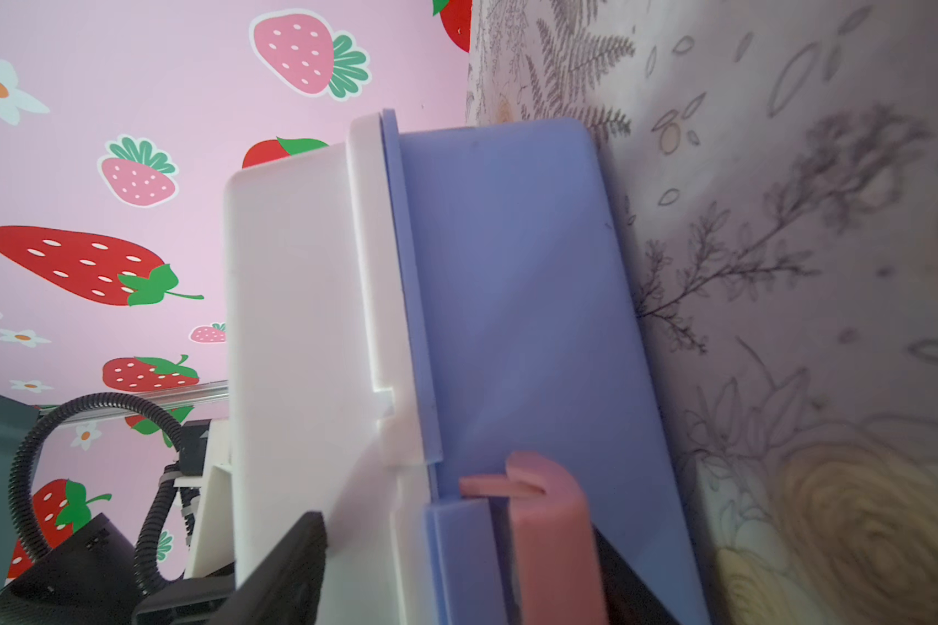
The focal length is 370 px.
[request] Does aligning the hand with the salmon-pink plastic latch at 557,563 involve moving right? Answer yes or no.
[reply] Yes
